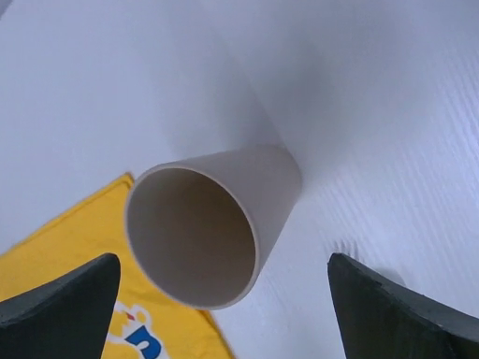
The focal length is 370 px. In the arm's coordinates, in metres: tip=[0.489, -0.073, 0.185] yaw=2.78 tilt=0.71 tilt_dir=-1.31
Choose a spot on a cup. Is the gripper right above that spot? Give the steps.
Cup: pixel (206, 217)
Where the gripper would land: (260, 226)
Offset right in the image: about -0.065 m
Offset up in the image: about -0.026 m (measured in the arm's xy plane; from this camera angle, the point appears above the landing spot)
Image right, in the arm's axes = (cos(yaw), sin(yaw)) = (cos(2.78), sin(2.78)) = (-0.935, 0.354)
Image up, in the arm's axes = (-sin(yaw), cos(yaw)) = (-0.354, -0.935)
Move = offset right * image right + offset up * image up = -0.065 * (-0.935, 0.354) + (-0.026) * (-0.354, -0.935) = (0.070, 0.001) m
New position = tip + move = (0.489, -0.073) + (0.070, 0.001) = (0.559, -0.072) m
Length of the move = sqrt(0.070^2 + 0.001^2) = 0.070 m
Lined up (within 0.02 m)? 0.070 >= 0.02, so no
